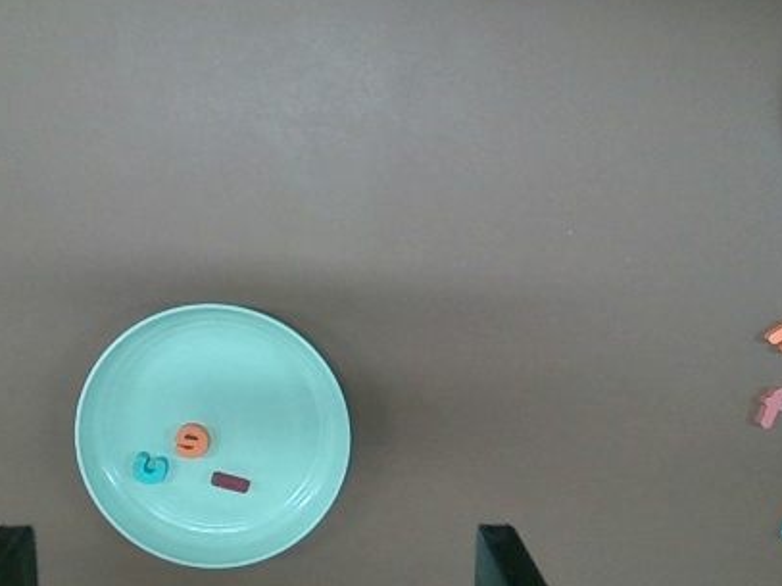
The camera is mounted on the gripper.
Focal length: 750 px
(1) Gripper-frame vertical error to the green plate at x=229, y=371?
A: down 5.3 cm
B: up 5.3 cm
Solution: A
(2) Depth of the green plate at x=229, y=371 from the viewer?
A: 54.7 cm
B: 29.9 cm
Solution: A
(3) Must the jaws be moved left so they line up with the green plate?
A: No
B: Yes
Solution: B
